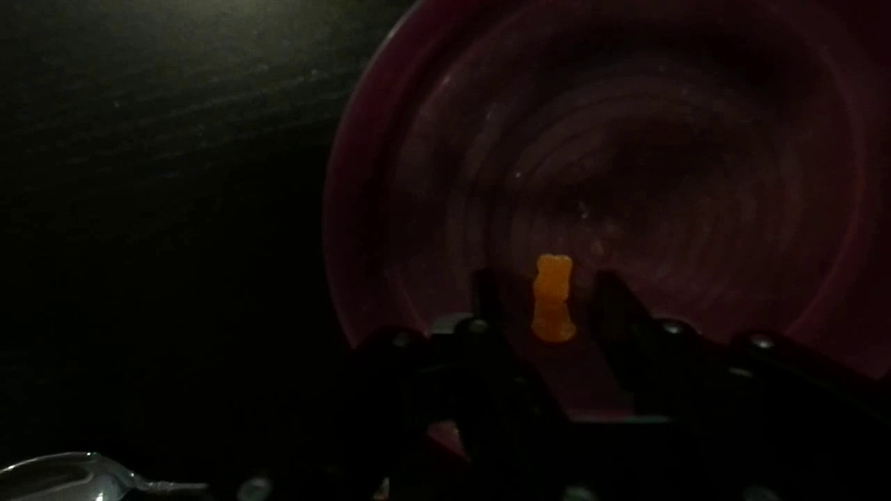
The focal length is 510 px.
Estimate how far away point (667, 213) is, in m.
0.164
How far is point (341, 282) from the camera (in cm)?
15.7
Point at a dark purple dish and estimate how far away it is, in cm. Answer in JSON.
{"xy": [362, 173], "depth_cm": 15.1}
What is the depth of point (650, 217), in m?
0.164
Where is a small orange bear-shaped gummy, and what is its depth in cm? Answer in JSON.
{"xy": [554, 300], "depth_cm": 16.8}
